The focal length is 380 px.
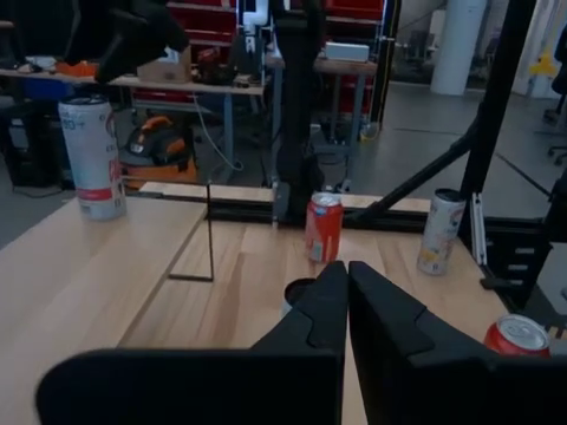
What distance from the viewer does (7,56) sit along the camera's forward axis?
379.4 centimetres

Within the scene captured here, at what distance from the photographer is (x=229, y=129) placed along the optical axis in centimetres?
300.9

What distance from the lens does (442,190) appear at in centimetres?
66.4

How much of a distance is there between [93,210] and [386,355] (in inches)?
20.75

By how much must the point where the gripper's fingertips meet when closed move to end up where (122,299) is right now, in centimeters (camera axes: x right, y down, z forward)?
(-18.1, 6.7, 29.2)

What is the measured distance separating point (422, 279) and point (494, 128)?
1.075 ft

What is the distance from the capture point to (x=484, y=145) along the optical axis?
0.726 meters

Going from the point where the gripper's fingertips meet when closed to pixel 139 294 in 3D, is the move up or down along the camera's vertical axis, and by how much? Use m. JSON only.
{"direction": "down", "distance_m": 0.064}

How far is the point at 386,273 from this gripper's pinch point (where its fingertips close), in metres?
0.622

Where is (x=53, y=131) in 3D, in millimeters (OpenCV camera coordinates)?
(-1620, -574, 2863)

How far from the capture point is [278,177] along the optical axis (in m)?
0.842

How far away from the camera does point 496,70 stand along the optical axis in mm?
668

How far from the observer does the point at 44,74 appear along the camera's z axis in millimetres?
2880

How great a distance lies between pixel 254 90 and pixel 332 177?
3.192 ft

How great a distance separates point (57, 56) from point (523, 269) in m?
3.973

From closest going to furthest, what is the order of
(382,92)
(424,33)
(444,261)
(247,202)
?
(444,261)
(247,202)
(382,92)
(424,33)

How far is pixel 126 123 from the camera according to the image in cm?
370.0

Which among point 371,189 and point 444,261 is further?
point 371,189

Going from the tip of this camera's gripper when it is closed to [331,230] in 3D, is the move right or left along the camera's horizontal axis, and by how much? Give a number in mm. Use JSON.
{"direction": "right", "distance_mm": 67}

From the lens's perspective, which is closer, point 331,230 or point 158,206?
point 158,206

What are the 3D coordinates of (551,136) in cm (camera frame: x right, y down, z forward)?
(358.6, -102.6, 478.7)

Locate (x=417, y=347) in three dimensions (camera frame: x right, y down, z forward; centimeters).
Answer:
(2.1, 2.1, 5.8)

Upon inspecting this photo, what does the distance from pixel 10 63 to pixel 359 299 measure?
443.5 cm

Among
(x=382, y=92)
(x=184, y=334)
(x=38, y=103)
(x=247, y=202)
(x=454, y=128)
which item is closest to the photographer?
(x=184, y=334)

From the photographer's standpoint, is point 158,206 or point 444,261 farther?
point 444,261

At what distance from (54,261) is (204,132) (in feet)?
10.090

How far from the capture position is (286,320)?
0.070 metres
